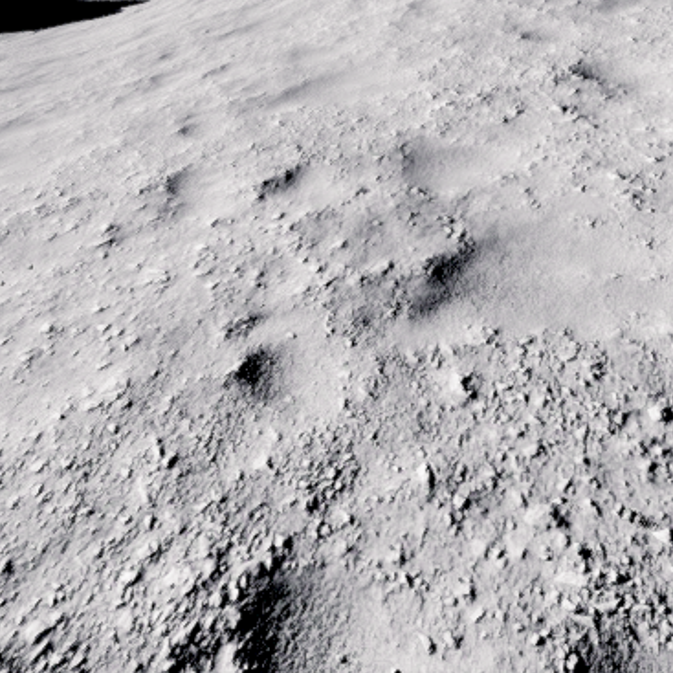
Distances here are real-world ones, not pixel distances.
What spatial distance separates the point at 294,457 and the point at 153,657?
98 cm

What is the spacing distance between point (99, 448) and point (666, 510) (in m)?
2.50

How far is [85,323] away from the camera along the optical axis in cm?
373

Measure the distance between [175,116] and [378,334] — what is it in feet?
15.8

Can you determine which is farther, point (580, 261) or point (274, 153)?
point (274, 153)

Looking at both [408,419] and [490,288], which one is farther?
[490,288]

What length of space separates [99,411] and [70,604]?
3.47ft

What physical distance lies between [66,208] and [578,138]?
14.7 ft

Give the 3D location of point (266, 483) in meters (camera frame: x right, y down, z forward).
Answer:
(-0.32, 0.65, 2.65)

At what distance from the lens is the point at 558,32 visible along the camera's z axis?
22.4 ft

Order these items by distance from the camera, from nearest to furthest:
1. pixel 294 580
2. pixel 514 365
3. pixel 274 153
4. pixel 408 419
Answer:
pixel 294 580
pixel 408 419
pixel 514 365
pixel 274 153

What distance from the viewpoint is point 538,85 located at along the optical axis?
19.1 ft

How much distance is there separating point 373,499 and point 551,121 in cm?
404

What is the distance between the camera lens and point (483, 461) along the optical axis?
2669mm

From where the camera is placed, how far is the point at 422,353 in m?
3.22

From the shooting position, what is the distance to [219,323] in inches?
140

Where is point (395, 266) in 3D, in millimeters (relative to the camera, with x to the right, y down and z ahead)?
(365, -463, 3849)

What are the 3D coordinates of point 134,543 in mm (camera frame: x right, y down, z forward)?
(-863, 872, 2468)

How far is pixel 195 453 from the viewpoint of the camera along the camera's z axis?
9.21ft

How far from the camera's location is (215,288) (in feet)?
12.7

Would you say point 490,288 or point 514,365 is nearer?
point 514,365

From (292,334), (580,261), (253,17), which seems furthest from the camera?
(253,17)

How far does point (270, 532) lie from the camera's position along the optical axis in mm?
2470
